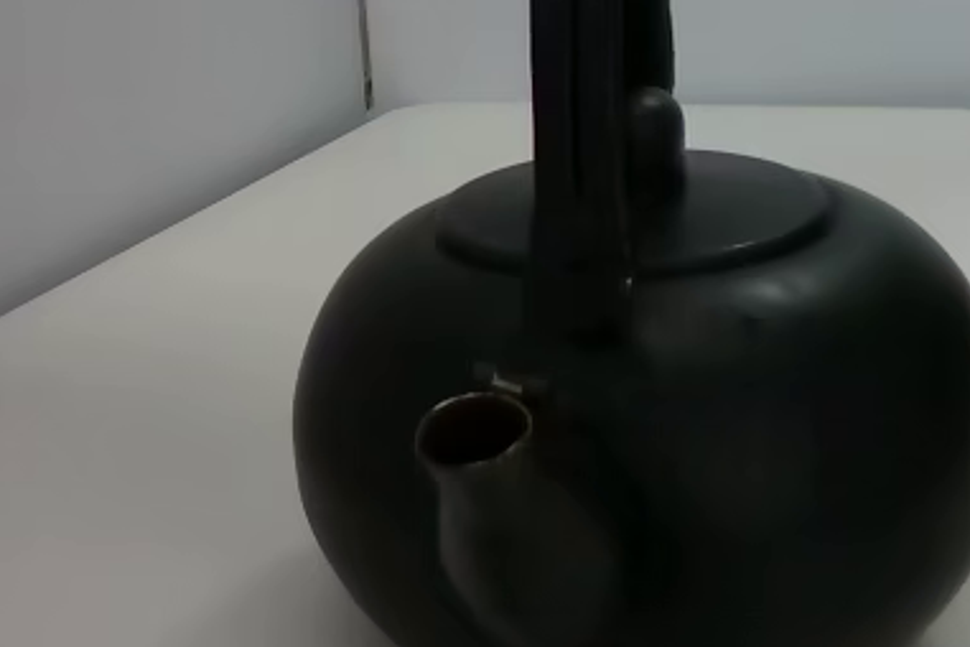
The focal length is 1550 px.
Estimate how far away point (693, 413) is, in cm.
24.0
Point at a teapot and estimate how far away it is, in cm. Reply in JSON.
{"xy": [721, 487], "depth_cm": 24.0}
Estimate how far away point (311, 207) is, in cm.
62.0
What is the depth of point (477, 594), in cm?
22.4
